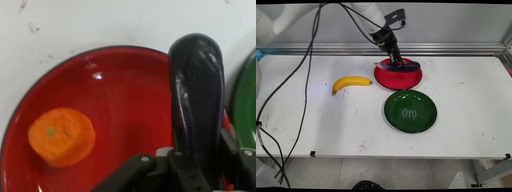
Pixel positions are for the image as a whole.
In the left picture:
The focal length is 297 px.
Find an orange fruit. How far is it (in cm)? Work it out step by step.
Position in the image: (61, 136)
Opposite edges: (41, 158), (84, 115)
Size in pixels = √((84 - 41)² + (158 - 115)²) = 61 px
Physical size ≈ 6.0 cm
Distance from the camera = focal length · physical size / size in pixels = 297 · 6.0 / 61 = 29.2 cm
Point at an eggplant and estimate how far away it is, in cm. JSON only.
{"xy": [196, 100], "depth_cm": 16.5}
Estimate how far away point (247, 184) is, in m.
0.114
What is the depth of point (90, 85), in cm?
33.9
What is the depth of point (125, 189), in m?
0.114
